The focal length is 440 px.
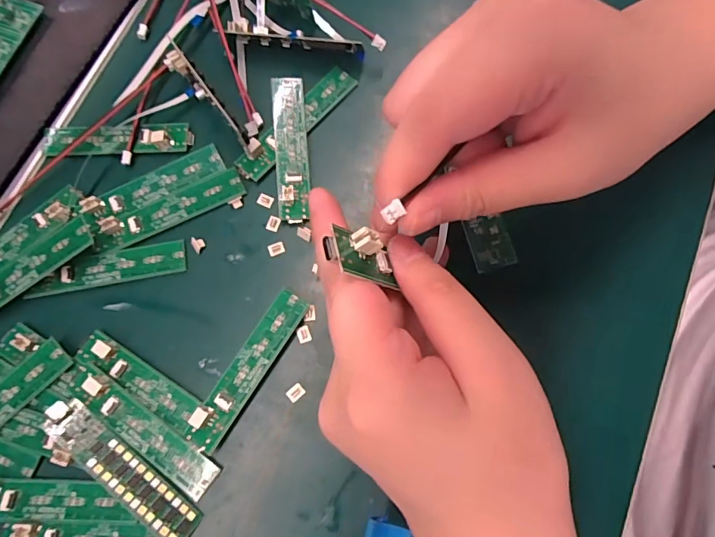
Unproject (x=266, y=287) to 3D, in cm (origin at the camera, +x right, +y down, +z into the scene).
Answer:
(-4.8, 1.0, 23.2)

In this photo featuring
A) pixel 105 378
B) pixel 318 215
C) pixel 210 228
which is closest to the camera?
pixel 318 215

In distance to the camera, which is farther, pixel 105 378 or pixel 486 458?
pixel 105 378

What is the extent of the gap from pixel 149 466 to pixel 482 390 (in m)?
0.165

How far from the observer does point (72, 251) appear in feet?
0.721

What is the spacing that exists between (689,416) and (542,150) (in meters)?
0.176

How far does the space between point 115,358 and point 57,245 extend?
0.064 meters

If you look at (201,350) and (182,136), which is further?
(182,136)

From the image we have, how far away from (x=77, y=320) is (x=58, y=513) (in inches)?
3.50

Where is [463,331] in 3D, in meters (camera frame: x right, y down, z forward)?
(0.033, 0.019, 0.137)

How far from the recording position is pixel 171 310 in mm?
231

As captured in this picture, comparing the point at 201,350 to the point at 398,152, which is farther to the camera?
the point at 201,350

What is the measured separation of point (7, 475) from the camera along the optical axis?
0.680 ft

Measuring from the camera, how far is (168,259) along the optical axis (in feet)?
0.766

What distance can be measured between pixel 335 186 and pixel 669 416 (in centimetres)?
21.7

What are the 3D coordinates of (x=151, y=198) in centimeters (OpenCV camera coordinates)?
(-11.2, -3.8, 24.2)

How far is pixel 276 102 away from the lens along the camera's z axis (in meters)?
0.247

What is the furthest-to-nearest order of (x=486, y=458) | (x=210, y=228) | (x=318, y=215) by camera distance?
(x=210, y=228), (x=318, y=215), (x=486, y=458)

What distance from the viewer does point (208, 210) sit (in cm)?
24.0

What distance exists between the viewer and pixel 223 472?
0.210m

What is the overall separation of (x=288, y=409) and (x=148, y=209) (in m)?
0.130

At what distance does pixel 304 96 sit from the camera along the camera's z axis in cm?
25.2

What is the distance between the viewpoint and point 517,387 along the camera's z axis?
13.0 centimetres
